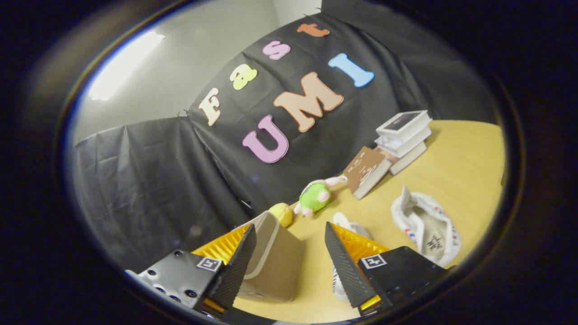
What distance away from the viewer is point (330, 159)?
0.941 meters

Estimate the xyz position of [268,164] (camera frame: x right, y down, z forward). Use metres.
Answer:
(-0.173, -0.035, 1.072)

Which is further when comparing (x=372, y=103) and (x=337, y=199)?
(x=372, y=103)

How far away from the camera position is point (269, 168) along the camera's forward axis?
1080 mm

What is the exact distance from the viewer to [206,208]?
2.864ft

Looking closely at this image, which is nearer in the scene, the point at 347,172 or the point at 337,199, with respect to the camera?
the point at 337,199

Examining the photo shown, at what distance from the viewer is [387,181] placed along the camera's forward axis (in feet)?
1.406

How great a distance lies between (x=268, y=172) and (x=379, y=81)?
107.3 cm

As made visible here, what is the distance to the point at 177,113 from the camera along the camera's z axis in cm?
123.1

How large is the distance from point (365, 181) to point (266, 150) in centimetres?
77.2

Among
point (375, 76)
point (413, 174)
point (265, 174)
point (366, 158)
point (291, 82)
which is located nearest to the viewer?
point (413, 174)

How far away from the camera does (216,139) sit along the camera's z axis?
1.146 metres

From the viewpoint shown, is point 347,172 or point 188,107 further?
point 188,107

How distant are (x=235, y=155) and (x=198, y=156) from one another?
0.366 metres

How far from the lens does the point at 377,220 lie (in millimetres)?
307

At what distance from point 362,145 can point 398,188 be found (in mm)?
556

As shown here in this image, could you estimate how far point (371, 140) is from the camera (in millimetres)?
814

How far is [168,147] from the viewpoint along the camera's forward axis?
92.6 centimetres

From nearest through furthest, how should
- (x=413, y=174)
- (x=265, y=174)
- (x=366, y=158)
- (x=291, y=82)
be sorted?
(x=413, y=174) → (x=366, y=158) → (x=291, y=82) → (x=265, y=174)

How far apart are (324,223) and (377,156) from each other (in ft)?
1.072

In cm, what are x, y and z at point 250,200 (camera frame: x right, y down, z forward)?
(-33.6, 29.3, 112.5)

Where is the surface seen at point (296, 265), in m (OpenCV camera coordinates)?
(0.011, 0.285, 0.302)

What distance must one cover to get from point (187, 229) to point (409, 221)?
3.364ft
